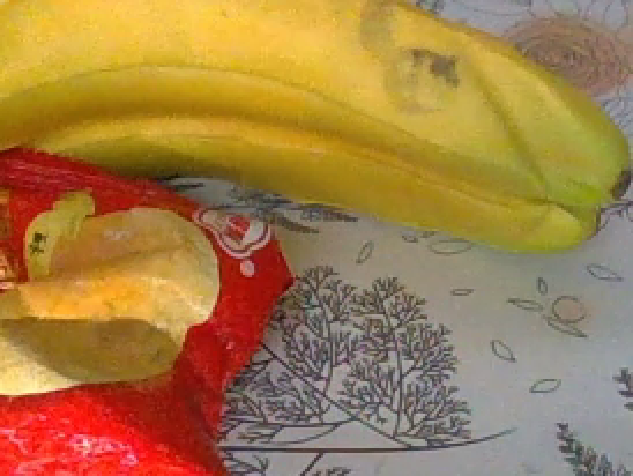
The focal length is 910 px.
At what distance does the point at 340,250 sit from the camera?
220mm

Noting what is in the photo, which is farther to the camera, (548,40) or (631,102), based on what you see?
(548,40)

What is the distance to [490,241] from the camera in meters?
0.207

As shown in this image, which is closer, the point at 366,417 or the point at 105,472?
the point at 105,472

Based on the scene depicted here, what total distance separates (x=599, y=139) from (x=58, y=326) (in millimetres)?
109

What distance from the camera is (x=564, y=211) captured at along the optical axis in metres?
0.192

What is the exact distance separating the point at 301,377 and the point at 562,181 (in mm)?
69

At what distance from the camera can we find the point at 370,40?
0.179m

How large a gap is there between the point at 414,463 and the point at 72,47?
0.110 meters

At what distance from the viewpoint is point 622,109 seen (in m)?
0.249

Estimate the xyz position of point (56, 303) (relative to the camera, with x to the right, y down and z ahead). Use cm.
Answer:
(-4.8, 1.2, 16.8)

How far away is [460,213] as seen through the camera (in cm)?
19.7

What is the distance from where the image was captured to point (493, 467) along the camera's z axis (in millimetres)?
180

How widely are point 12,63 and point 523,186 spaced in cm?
10.7

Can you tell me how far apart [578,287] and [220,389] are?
0.087 metres

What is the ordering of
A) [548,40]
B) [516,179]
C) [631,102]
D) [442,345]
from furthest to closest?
[548,40]
[631,102]
[442,345]
[516,179]

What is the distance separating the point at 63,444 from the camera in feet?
0.492

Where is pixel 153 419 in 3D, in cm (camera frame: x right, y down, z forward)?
(-2.8, 3.1, 15.6)

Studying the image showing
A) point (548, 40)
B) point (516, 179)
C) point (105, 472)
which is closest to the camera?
point (105, 472)

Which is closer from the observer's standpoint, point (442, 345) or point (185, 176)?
point (442, 345)

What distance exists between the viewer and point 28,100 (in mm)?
194

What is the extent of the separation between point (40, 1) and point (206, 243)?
6.1 centimetres

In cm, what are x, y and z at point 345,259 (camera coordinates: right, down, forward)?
(0.7, 0.5, 21.8)
